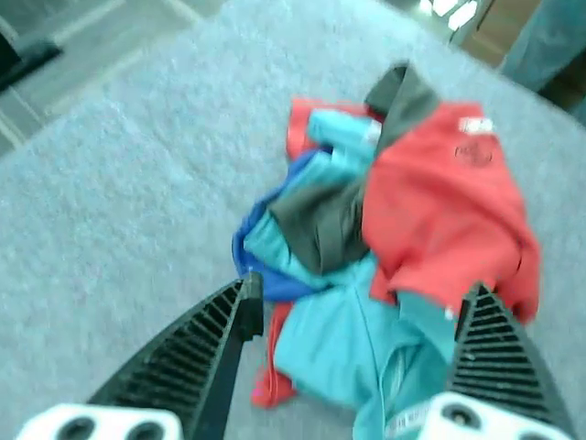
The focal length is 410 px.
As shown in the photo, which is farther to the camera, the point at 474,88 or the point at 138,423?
the point at 474,88

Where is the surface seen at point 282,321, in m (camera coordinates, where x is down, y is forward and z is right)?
(0.084, 0.352, -0.008)

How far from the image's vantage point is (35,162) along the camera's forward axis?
17.30 inches

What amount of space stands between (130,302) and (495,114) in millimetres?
411

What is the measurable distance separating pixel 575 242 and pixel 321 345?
248 mm

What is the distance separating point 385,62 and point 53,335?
436mm

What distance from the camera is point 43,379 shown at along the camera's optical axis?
0.346m

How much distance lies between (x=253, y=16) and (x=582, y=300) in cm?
47.0

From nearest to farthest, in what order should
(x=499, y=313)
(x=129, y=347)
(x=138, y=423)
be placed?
(x=138, y=423) < (x=499, y=313) < (x=129, y=347)

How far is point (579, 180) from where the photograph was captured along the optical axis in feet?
1.317

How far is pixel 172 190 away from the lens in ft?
1.373

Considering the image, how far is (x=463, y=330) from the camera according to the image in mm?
102

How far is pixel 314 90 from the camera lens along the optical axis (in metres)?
0.462

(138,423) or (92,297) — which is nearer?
(138,423)

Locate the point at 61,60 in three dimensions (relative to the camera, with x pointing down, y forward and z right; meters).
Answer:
(-0.569, 1.461, -0.811)

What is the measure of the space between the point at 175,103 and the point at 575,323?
445mm

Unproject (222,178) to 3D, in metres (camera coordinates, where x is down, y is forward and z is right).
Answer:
(-0.045, 0.422, -0.072)

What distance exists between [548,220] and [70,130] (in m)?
0.496

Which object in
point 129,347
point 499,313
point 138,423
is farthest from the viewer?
point 129,347

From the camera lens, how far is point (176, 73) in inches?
19.10

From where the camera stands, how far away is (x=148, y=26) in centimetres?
152.8

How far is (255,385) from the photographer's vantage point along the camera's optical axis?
33.4 centimetres
